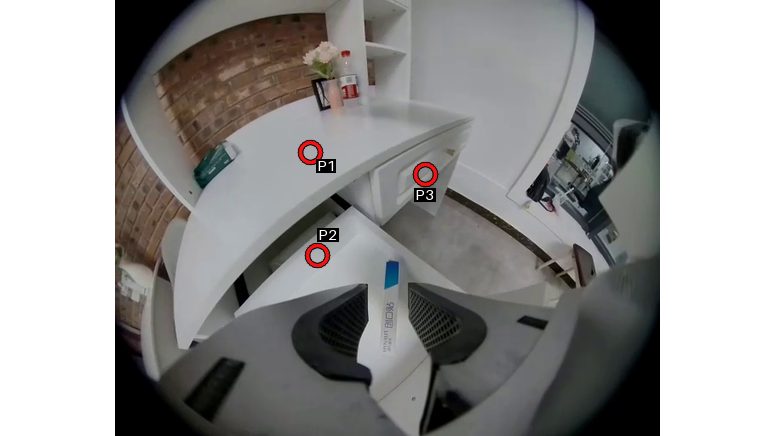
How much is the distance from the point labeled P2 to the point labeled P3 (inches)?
12.8 inches

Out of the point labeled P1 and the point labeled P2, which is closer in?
the point labeled P1

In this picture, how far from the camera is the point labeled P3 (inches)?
12.9 inches

